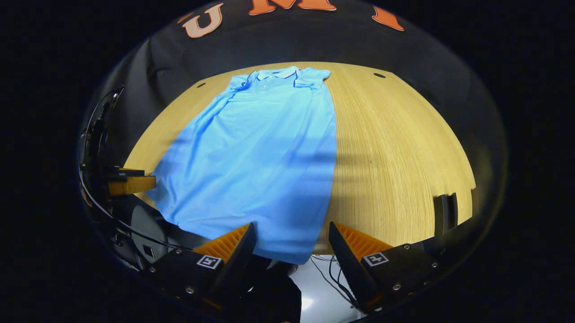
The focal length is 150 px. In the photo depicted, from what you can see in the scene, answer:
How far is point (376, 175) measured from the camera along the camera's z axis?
6.70 inches

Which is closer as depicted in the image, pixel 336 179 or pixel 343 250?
pixel 343 250

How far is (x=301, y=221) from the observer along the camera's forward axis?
0.147 metres

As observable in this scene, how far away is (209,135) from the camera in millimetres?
250

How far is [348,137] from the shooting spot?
0.211 meters

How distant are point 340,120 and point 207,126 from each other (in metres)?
0.271

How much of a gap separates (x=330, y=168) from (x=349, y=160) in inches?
1.30

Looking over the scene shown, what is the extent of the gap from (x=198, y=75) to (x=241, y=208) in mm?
899

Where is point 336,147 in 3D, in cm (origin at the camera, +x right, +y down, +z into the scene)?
(7.1, -3.0, 20.3)

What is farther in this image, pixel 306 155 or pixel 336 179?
pixel 306 155

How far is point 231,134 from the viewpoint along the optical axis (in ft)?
0.796

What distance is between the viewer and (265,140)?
222 mm

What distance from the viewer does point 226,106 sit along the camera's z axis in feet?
0.994

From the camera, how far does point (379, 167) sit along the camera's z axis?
0.577 ft

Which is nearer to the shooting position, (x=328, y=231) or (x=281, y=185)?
(x=328, y=231)

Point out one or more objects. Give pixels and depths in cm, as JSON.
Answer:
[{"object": "table", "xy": [395, 152], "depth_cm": 18.5}, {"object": "shirt", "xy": [261, 152], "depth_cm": 20.8}]

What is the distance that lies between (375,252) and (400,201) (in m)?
0.113

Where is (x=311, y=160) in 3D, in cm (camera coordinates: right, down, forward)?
(3.1, -0.8, 19.1)
